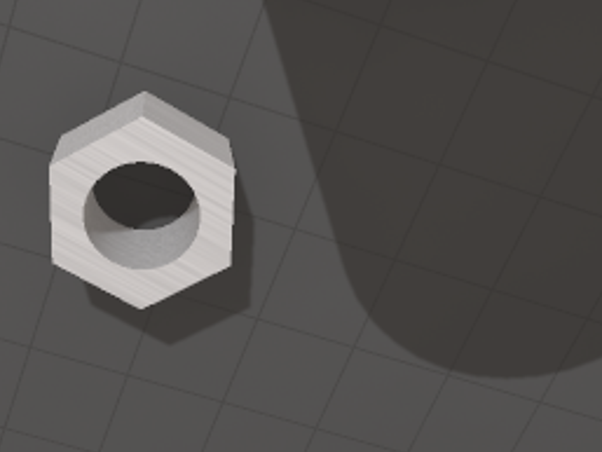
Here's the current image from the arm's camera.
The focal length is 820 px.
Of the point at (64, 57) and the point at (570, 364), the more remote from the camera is the point at (570, 364).
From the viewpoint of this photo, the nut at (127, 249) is 153 mm away.
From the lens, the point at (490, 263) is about 177 mm away.
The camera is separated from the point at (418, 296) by 177 mm.
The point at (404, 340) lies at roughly 181 mm from the camera.
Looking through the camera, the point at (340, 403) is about 186 mm away.
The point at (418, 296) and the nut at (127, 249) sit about 62 mm from each other.
